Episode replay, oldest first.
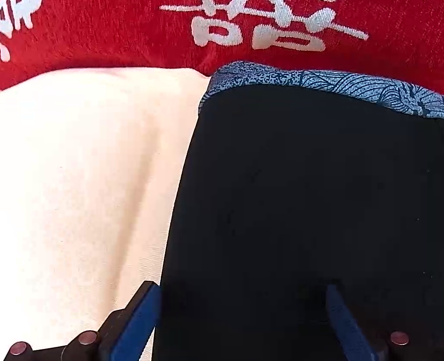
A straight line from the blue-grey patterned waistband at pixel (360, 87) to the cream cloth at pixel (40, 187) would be 29.3 centimetres long.
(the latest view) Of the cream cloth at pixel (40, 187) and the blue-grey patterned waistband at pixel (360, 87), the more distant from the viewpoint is the cream cloth.
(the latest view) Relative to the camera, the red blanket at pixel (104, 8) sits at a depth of 21.4 centimetres.
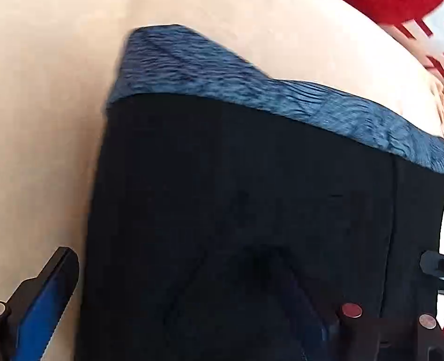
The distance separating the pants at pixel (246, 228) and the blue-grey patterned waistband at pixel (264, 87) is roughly 5.5 centimetres.
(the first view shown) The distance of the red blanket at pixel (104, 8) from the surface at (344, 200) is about 28.3 centimetres.
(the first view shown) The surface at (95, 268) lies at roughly 19.1 centimetres from the camera.
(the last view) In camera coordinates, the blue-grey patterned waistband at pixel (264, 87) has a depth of 11.2 centimetres.
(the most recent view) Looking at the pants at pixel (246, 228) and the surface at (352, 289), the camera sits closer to the pants at pixel (246, 228).
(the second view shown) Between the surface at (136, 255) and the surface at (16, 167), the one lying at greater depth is the surface at (16, 167).
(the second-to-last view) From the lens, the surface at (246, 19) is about 20.5 centimetres away.
